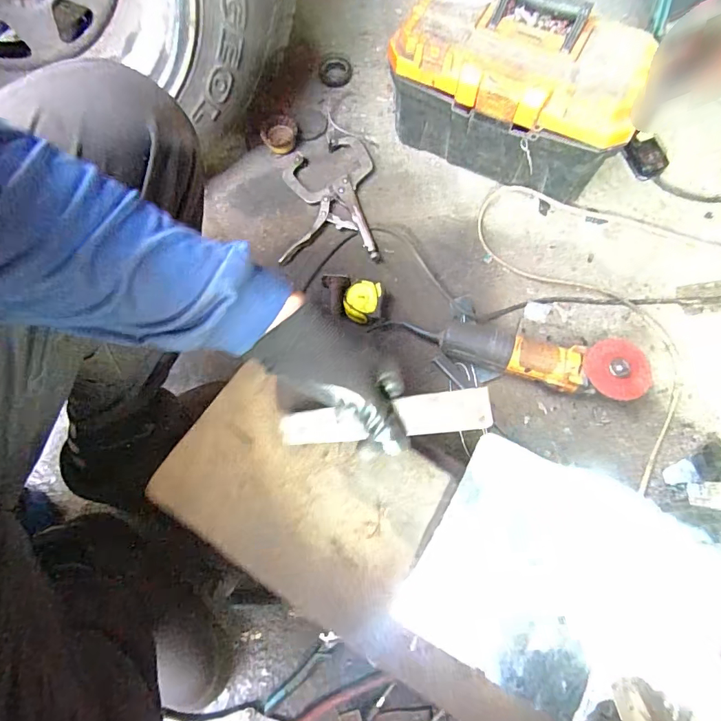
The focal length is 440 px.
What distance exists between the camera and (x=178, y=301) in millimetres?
310

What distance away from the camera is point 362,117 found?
900 mm

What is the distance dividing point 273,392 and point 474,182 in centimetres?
63.9

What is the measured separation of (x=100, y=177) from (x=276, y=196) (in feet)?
1.87

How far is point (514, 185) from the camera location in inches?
31.95

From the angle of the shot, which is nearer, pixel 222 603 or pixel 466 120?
pixel 222 603

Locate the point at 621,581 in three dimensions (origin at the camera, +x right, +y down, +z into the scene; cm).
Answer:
(20.8, 17.6, 34.9)

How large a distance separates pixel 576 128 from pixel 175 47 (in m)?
0.58

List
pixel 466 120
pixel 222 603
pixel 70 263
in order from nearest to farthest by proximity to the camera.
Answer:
pixel 70 263
pixel 222 603
pixel 466 120

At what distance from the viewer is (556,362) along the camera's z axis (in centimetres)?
63.9

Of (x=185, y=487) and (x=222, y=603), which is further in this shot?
(x=222, y=603)

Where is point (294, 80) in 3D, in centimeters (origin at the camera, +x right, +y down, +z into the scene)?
(-12.3, -52.3, 83.8)

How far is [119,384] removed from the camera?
48.1 centimetres

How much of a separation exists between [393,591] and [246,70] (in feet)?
2.44

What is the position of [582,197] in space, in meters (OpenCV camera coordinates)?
(0.400, -0.293, 0.802)

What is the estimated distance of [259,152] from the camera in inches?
34.08

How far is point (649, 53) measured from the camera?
2.141ft

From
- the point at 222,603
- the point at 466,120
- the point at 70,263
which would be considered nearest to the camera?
the point at 70,263

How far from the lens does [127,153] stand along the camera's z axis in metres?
0.36

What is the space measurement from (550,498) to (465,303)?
40.7 centimetres

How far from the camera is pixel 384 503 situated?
374 millimetres

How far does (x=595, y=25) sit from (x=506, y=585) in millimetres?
789

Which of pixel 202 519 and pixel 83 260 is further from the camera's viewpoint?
pixel 202 519
